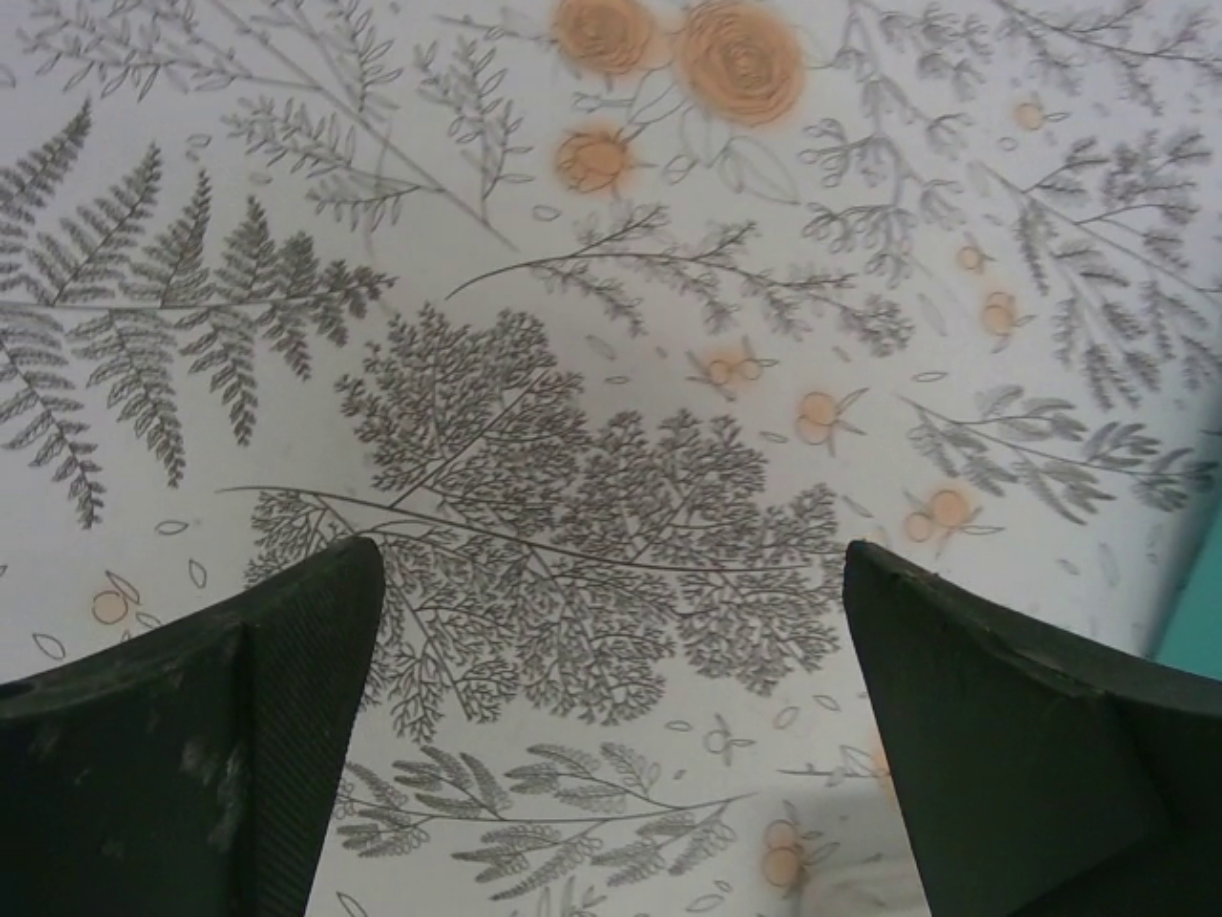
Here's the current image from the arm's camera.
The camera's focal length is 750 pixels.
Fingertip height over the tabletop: 44 millimetres
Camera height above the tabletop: 191 millimetres
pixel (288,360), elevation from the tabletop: 0 millimetres
